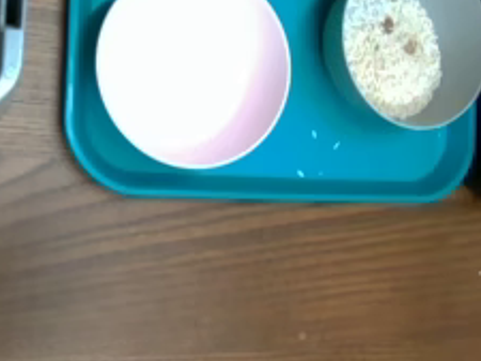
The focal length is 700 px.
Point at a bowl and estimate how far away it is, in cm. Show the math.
Position in the image: (191, 54)
Endpoints: (97, 65), (289, 65)
Size in pixels = 289 - 97 = 192 px
Actual size ≈ 11.8 cm
Depth = focal length * actual size / size in pixels = 700 * 11.8 / 192 = 43.0 cm
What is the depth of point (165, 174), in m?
0.444
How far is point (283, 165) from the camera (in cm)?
47.3
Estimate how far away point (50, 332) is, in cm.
41.8
